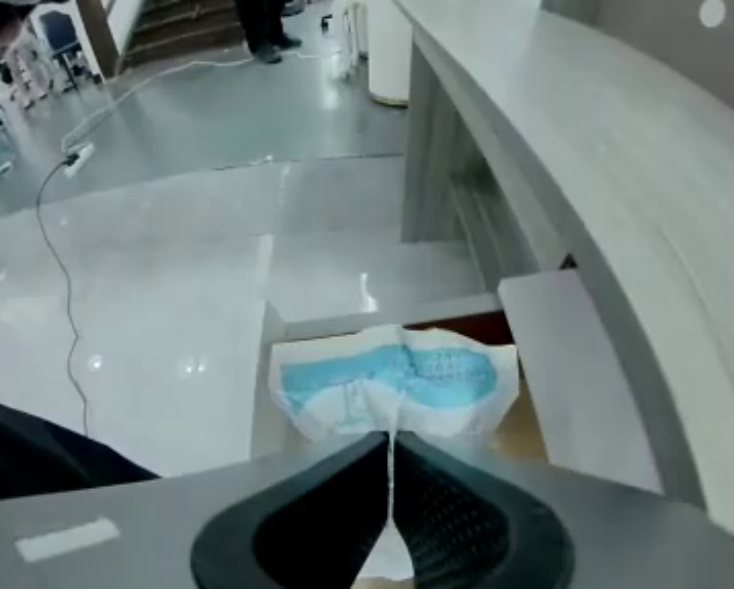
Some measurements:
Pixel 486,179 has a depth from the camera of 76.8 cm.
Comparing pixel 452,222 and pixel 128,128, the smaller distance from the camera belongs to pixel 452,222.
Pixel 288,97 sits 112.4 cm from the camera.
Between pixel 294,216 and pixel 628,185, the one more in the foreground is pixel 628,185.
